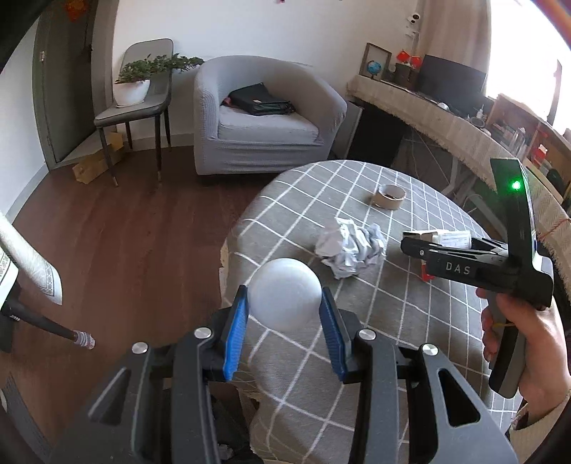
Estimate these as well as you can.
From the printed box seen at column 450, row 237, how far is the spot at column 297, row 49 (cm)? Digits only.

154.6

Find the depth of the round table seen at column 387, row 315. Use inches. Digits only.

6.4

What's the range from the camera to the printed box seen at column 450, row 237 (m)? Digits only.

0.177

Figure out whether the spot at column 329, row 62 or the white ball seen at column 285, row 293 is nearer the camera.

white ball seen at column 285, row 293

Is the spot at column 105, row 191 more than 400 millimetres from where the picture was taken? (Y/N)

Y

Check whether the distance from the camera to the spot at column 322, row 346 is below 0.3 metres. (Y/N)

Y

